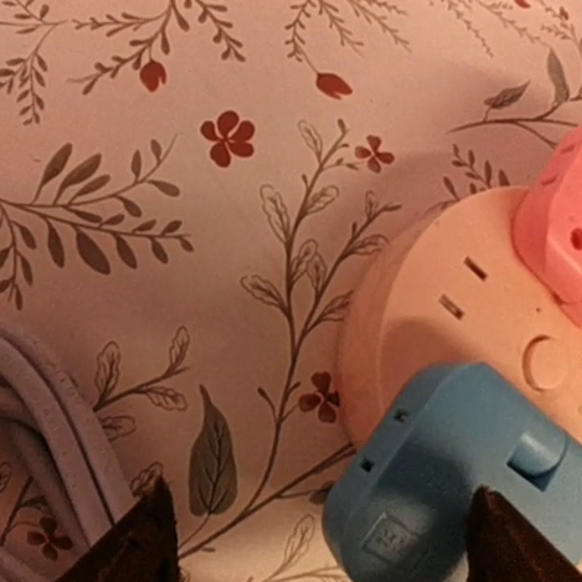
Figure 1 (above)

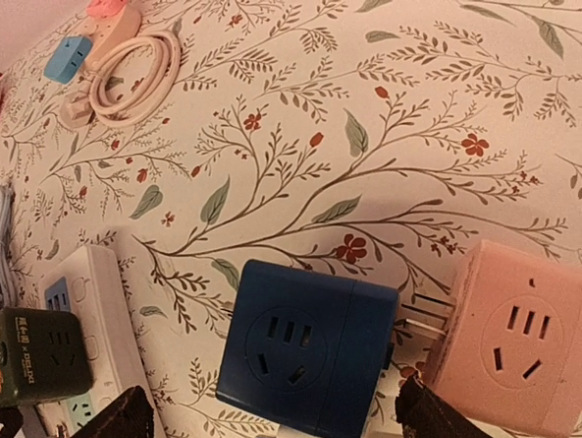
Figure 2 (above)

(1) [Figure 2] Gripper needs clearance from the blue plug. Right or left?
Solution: right
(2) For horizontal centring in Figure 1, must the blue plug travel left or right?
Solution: left
